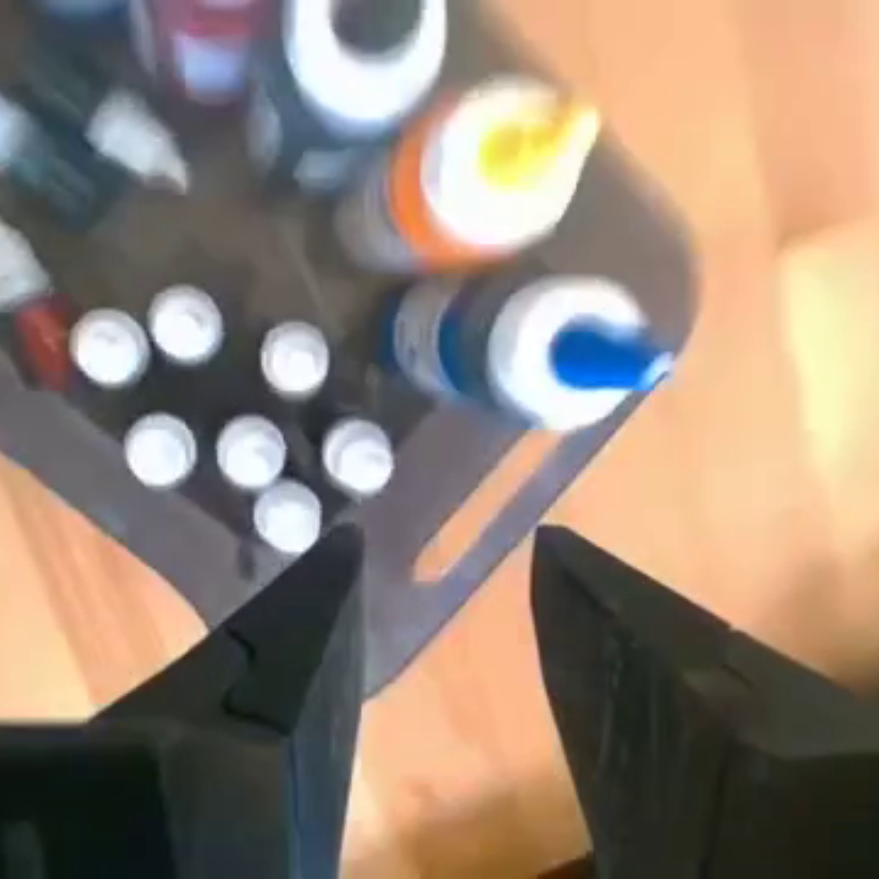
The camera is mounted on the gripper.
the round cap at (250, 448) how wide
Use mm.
19 mm.
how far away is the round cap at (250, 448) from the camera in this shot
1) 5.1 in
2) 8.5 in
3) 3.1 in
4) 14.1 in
2
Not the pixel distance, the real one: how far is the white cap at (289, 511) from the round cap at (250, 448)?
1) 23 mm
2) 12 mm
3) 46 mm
1
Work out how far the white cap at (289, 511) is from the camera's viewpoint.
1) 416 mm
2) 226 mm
2
